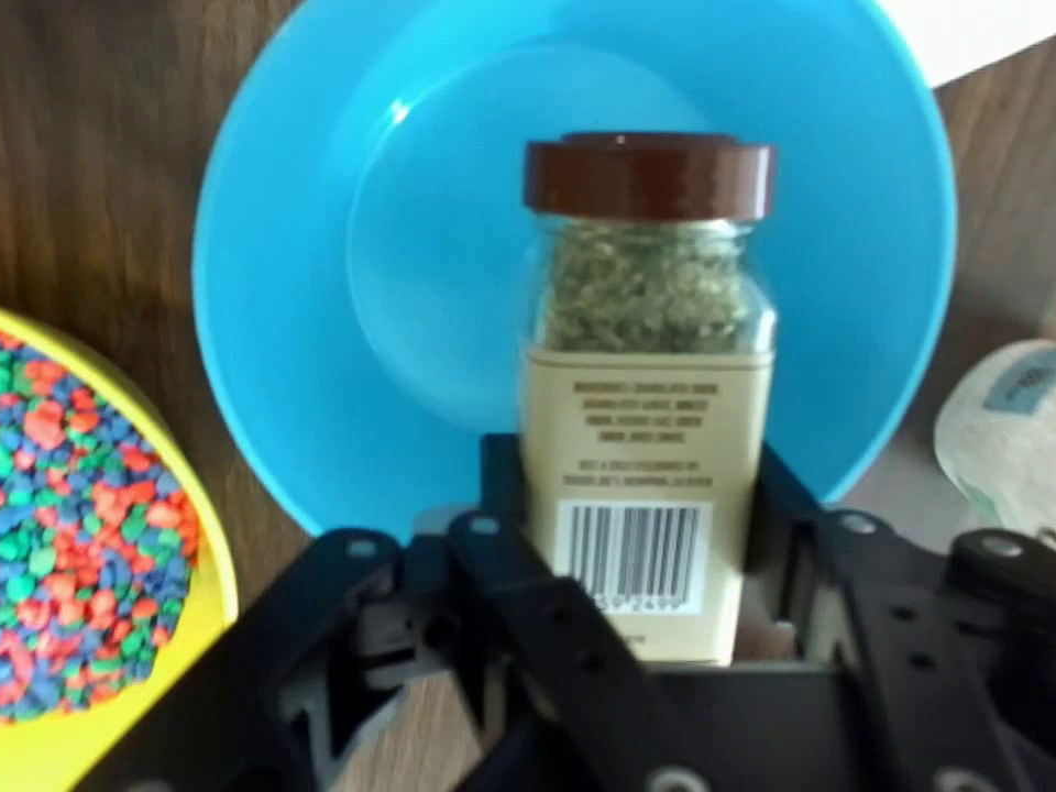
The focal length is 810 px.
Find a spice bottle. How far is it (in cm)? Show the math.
Pixel: (649, 348)
Endpoints: (524, 396), (767, 399)
Size in pixels = √((767 − 524)² + (399 − 396)²) = 243 px
Actual size ≈ 4.1 cm
Depth = focal length × actual size ÷ size in pixels = 810 × 4.1 ÷ 243 = 13.7 cm
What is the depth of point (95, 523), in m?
0.23
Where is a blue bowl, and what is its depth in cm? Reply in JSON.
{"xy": [365, 227], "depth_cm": 23.8}
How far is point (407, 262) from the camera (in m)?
0.24
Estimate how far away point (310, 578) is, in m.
0.11
